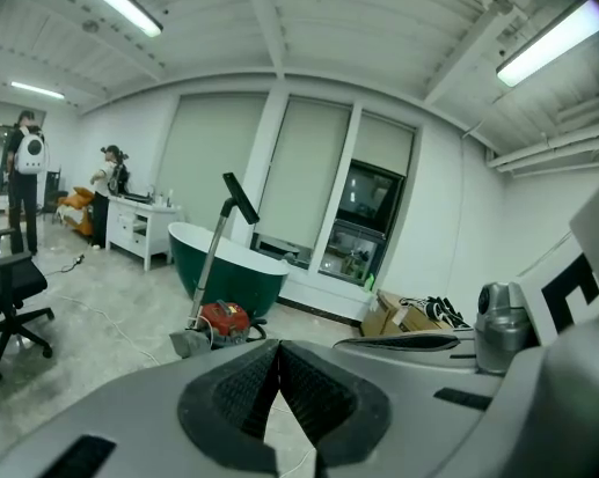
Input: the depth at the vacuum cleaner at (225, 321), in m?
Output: 0.771 metres, roughly.
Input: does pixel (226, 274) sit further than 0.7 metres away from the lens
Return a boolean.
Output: True
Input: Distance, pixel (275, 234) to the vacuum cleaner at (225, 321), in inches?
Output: ~56.6 inches
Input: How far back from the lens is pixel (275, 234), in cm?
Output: It's roughly 212.5 centimetres from the lens.
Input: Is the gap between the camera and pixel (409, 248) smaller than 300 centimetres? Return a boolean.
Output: True
